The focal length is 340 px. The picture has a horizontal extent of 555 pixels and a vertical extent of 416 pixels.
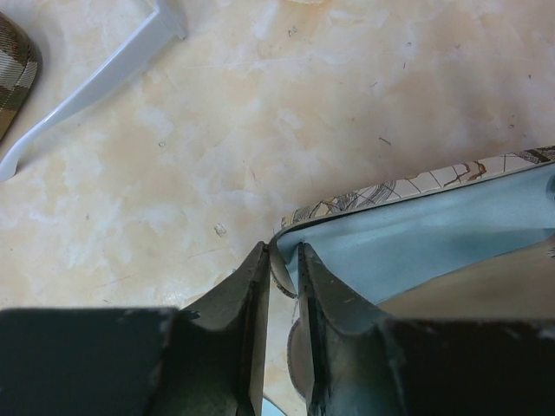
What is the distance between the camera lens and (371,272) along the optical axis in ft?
0.568

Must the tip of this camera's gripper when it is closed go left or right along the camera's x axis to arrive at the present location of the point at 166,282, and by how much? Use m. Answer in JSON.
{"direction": "left", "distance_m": 0.069}

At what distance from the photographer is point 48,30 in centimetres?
21.1

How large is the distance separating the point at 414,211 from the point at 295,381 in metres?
0.113

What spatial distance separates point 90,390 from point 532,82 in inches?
9.01

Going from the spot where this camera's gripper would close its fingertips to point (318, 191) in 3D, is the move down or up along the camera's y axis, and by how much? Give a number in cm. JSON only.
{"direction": "up", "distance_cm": 2.8}

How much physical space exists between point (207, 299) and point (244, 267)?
0.093 ft

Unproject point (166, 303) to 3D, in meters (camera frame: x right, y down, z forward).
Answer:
(-0.067, 0.055, 0.196)

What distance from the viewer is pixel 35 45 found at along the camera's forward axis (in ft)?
0.693

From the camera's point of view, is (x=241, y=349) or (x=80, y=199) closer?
(x=241, y=349)

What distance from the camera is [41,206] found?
20.8 centimetres

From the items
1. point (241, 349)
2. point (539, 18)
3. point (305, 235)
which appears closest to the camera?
point (241, 349)

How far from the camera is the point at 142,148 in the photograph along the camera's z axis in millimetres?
202

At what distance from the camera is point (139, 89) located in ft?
0.669

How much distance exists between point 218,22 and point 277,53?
4.1 centimetres

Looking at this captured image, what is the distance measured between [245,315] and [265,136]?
0.135 metres

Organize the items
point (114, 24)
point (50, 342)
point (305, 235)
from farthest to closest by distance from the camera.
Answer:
1. point (114, 24)
2. point (305, 235)
3. point (50, 342)

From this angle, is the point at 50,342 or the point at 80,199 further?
the point at 80,199

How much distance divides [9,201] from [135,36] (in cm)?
13.3

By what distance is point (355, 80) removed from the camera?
19.0cm

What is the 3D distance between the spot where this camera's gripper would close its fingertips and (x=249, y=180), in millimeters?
60

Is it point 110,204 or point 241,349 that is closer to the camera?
point 241,349

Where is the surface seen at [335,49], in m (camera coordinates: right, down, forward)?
(0.030, -0.090, 0.192)

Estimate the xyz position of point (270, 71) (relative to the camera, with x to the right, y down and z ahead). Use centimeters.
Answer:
(-0.7, -7.9, 19.5)

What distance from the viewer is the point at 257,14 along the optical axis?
19.8 cm

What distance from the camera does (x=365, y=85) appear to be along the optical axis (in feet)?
0.621

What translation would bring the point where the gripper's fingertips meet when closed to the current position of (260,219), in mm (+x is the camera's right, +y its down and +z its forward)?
(-13, -13, 43)
